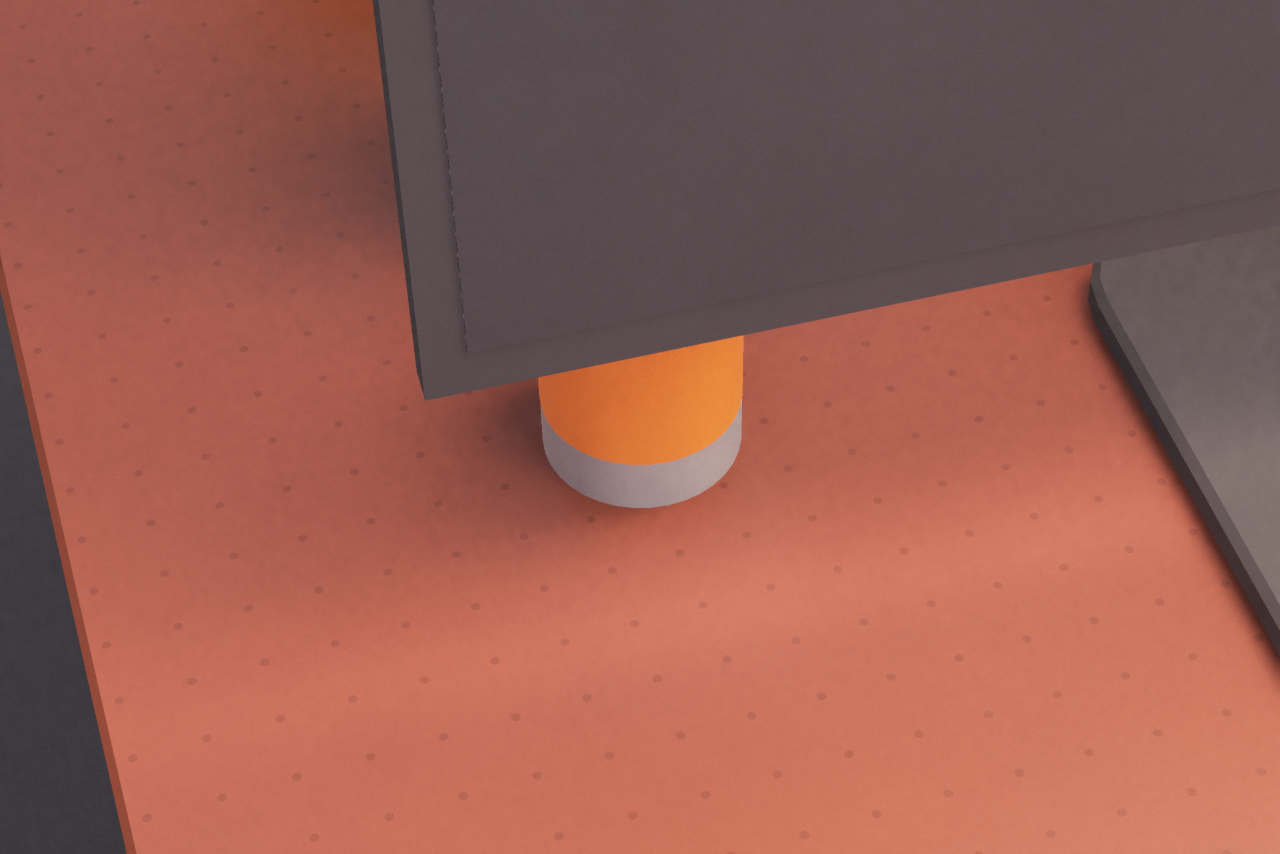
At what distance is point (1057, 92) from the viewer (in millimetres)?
477

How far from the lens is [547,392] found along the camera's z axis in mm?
581

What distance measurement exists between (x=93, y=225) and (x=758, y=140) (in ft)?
0.832

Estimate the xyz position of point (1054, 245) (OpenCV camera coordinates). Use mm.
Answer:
(82, -36, 507)

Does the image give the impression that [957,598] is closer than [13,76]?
Yes

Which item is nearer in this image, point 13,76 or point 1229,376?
point 1229,376

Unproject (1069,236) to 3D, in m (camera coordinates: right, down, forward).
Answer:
(0.085, -0.038, 0.507)

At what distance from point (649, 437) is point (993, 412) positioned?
90 millimetres

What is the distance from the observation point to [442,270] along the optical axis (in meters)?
0.468

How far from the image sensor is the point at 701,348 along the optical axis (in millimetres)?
559

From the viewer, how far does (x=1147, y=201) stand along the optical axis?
504 millimetres

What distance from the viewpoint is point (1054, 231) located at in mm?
504

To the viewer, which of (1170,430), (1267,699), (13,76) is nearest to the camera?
(1267,699)

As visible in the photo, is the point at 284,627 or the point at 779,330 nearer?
the point at 284,627

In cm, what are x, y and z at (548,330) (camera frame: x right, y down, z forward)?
(-1.7, -1.8, 48.6)

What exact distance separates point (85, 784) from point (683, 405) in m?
0.827

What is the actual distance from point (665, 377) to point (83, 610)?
0.141 meters

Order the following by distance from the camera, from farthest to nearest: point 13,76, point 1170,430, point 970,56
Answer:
point 13,76 > point 1170,430 > point 970,56

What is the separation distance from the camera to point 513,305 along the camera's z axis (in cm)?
47.9

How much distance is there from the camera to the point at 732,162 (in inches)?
18.40

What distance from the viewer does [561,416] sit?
0.580 metres

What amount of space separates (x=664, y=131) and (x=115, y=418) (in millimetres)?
209

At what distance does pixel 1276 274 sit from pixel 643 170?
0.225 meters
